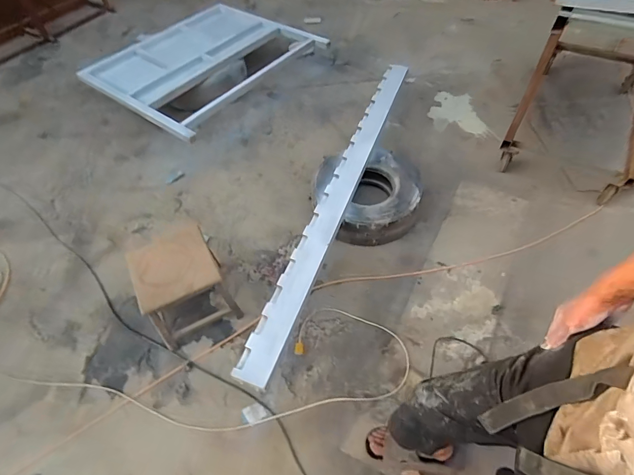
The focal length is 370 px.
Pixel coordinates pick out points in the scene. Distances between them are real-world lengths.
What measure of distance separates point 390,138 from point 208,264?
125.6cm

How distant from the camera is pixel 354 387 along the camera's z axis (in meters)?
1.306

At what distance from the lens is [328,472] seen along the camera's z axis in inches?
45.35

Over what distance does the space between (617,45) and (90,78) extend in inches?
111.00

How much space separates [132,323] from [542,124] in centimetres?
221.8

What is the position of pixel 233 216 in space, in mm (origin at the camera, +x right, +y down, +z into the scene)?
(-396, -102, 1771)

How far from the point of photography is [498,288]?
1471 millimetres

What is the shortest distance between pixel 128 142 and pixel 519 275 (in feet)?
6.876

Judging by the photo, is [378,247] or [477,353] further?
[378,247]

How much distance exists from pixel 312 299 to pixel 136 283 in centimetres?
64.3

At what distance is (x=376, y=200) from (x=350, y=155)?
0.799 ft

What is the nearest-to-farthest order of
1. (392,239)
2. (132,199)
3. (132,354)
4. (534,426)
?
(534,426) < (132,354) < (392,239) < (132,199)

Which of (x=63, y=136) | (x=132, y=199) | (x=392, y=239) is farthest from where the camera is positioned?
(x=63, y=136)

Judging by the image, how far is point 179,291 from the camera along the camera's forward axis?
122.7 centimetres

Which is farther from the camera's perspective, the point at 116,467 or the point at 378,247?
the point at 378,247

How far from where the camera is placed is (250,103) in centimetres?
224.8

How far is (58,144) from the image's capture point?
6.913 feet

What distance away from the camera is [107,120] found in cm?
216.6

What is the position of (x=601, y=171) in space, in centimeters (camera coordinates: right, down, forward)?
(128.0, -29.9, 167.5)

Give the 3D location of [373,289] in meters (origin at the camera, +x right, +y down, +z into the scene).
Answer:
(0.230, 0.212, 1.517)

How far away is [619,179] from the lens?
1.627 meters

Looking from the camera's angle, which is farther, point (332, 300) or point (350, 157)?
point (350, 157)

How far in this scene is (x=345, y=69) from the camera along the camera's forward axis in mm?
2401
